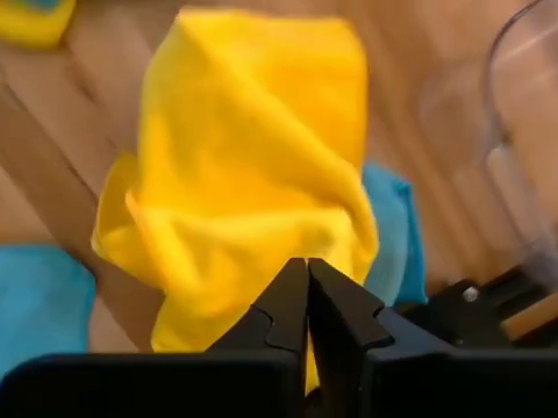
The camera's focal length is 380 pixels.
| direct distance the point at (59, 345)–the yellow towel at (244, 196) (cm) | 17.9 |
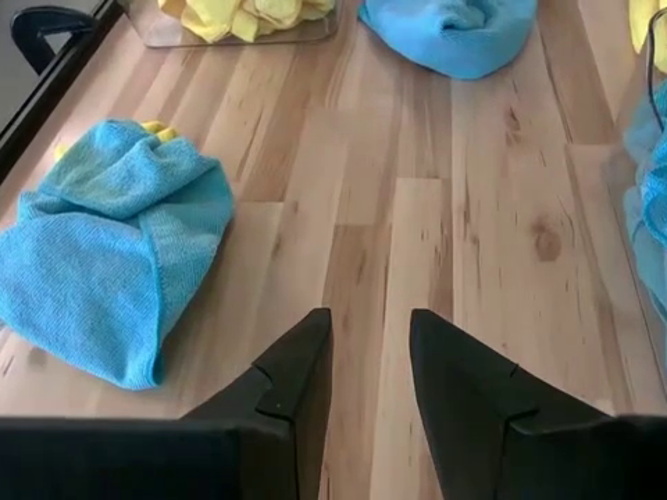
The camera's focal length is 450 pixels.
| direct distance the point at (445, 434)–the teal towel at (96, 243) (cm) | 27.1 |
